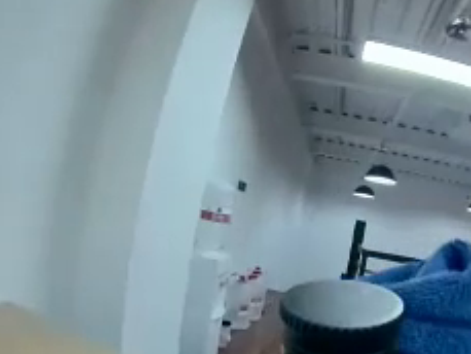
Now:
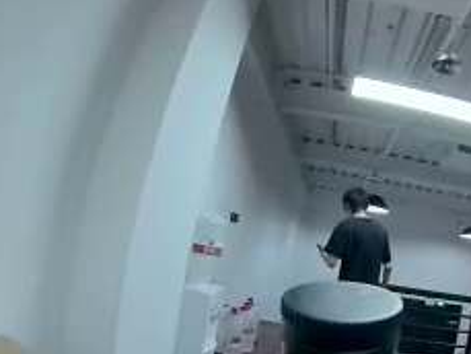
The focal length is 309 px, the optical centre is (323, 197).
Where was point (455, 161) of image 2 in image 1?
[465, 133]
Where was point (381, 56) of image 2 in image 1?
[392, 22]
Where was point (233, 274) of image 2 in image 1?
[241, 246]
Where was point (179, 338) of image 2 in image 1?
[188, 304]
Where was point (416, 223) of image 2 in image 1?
[423, 195]
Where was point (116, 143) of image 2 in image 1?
[122, 106]
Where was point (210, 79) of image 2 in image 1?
[218, 42]
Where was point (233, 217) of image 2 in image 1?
[240, 185]
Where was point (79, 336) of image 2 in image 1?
[88, 303]
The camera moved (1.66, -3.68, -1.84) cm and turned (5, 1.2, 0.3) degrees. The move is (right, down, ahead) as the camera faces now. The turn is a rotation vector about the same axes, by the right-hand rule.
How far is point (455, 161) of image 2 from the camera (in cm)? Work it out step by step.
Match in image 1: (465, 133)
Lens distortion: too large to triangulate
Estimated depth ≈ 384.7 cm
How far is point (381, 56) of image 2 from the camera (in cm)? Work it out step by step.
Match in image 1: (392, 22)
Lens distortion: too large to triangulate
Estimated depth ≈ 262.0 cm
